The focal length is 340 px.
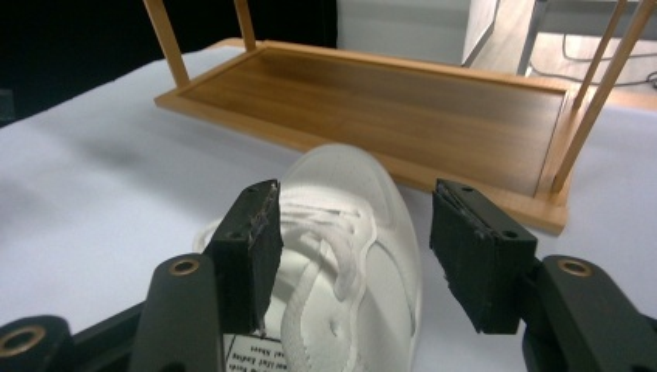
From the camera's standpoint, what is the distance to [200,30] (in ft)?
4.56

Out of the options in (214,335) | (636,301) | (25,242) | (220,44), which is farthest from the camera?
(220,44)

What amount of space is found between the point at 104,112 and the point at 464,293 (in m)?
0.51

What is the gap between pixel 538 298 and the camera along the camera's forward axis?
6.5 cm

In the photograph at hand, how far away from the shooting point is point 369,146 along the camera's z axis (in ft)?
1.06

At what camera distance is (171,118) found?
0.41 m

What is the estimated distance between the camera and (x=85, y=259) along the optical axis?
0.26m

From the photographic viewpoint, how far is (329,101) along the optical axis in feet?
1.31

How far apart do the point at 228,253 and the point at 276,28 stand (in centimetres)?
182.6

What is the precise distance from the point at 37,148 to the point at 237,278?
1.509 feet

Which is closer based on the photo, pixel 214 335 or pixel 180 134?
pixel 214 335

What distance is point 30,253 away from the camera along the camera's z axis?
269 millimetres

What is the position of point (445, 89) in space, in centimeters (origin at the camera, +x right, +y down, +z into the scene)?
(13.7, -11.3, 39.3)

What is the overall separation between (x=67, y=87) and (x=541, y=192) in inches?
53.57

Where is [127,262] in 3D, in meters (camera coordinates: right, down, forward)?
(-0.151, 0.058, 0.253)

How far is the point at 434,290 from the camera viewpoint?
0.21 meters

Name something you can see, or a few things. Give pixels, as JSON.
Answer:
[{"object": "sneaker", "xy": [349, 239]}]

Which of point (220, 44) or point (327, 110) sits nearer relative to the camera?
point (327, 110)
